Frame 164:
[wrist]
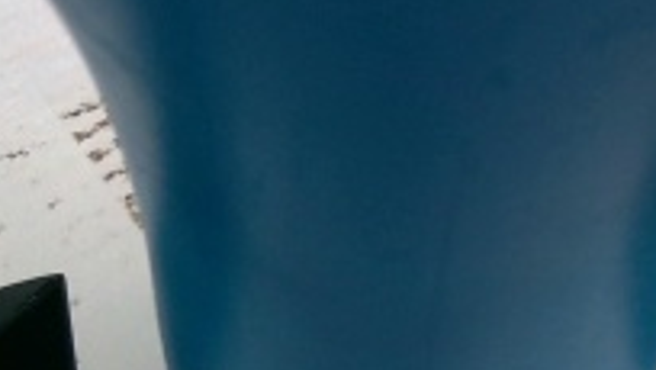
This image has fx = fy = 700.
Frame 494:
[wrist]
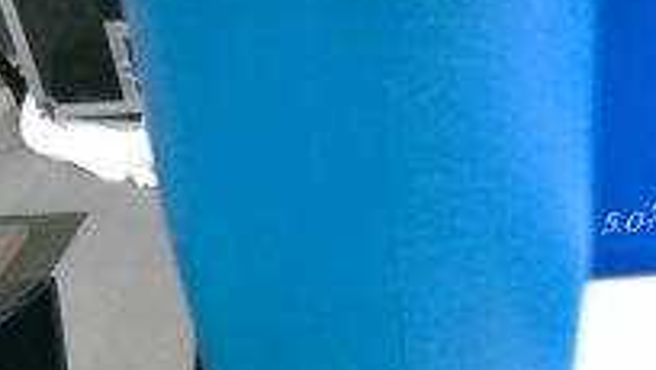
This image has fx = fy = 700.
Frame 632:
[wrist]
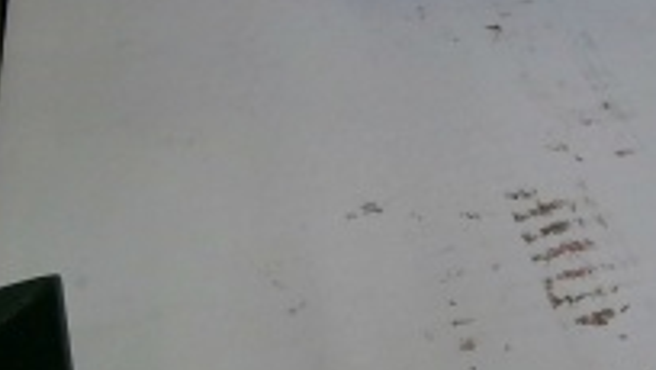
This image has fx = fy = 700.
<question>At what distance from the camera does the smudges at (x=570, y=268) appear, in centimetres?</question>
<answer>28.8 cm</answer>
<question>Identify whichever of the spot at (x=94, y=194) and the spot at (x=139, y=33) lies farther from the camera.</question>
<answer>the spot at (x=139, y=33)</answer>
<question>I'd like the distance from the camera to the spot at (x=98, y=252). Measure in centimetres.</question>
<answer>29.1 cm</answer>
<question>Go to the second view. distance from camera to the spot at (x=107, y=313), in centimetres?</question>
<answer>134.4 cm</answer>
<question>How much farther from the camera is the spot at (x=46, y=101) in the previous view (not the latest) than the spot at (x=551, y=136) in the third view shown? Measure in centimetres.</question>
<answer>168.4 cm</answer>
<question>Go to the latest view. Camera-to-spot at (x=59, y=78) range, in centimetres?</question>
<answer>35.9 cm</answer>
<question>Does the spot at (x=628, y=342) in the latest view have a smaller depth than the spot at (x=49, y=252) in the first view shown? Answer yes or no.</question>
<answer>no</answer>
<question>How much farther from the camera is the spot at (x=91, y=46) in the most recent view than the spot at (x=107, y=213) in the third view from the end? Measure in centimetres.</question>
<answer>17.6 cm</answer>
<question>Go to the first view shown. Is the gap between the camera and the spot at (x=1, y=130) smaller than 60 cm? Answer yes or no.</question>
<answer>yes</answer>
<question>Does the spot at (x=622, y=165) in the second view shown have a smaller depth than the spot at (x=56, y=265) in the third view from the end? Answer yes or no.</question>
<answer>no</answer>
